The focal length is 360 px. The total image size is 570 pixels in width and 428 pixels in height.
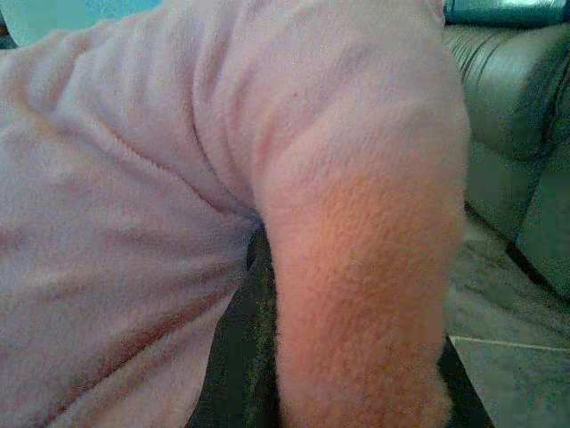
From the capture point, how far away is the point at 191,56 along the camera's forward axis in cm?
9.1

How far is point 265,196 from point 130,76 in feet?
0.209

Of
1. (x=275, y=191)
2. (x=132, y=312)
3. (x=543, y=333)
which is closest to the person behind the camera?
(x=275, y=191)

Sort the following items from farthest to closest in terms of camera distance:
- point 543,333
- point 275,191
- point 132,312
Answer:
point 543,333 > point 132,312 > point 275,191

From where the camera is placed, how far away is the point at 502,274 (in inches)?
30.13

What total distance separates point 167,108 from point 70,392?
7.0 centimetres

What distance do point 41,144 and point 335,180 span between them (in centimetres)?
9.0

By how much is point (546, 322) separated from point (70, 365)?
0.779 metres

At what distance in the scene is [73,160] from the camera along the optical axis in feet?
0.328

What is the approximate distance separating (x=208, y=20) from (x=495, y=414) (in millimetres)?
610

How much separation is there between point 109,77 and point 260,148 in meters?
0.065

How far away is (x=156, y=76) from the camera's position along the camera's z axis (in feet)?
0.317

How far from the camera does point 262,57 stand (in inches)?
2.99

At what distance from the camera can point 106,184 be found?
3.85 inches

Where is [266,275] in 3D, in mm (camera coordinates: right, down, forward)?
(-4, 11, 64)

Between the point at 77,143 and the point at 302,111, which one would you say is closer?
the point at 302,111

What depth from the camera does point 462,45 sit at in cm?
86.4

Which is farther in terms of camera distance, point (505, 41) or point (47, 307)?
point (505, 41)

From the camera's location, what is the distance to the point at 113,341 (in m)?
0.082

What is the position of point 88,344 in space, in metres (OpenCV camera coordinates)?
(-0.044, 0.029, 0.081)

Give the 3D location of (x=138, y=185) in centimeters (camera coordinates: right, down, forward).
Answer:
(-4.1, -0.8, 9.9)

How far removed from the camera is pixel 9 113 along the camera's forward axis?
10.9 cm
